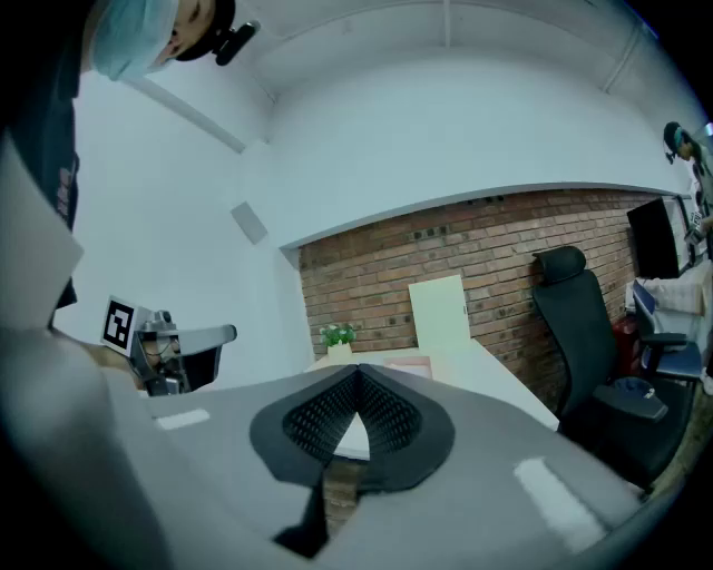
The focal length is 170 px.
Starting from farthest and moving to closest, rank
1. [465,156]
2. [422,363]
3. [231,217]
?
[231,217]
[465,156]
[422,363]

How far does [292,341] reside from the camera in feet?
2.816

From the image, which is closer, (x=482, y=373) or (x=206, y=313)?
(x=482, y=373)

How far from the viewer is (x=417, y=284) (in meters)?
0.739

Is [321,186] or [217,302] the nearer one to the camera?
[217,302]

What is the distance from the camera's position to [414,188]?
687 millimetres

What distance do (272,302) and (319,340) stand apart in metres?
0.351

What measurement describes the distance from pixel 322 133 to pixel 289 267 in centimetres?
87.9

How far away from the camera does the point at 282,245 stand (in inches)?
35.29

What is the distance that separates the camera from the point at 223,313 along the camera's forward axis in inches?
26.33

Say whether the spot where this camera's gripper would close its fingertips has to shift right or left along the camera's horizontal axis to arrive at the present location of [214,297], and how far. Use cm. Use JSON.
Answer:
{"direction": "left", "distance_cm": 66.6}

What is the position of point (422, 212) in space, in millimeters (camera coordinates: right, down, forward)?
(336, -367, 814)

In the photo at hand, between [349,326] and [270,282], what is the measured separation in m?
0.488

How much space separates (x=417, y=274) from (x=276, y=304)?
733mm

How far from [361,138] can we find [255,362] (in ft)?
4.336

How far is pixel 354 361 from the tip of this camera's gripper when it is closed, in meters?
0.740

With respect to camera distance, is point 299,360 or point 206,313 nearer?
point 206,313

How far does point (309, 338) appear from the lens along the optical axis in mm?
972

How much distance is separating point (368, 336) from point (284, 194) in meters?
0.955

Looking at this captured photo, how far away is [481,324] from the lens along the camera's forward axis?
70.1 centimetres

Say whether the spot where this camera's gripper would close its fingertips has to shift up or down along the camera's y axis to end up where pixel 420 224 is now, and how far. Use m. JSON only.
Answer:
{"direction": "up", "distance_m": 0.352}

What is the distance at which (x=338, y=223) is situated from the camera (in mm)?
796

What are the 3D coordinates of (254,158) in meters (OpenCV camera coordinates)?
(-0.656, -0.781, 0.824)

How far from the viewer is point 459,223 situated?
755 mm

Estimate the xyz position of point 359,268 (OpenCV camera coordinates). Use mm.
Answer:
(4, -72, 911)

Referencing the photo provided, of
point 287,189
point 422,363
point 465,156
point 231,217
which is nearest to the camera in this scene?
point 422,363

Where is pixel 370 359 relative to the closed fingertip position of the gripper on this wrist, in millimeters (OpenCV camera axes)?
(64, 315, 655)
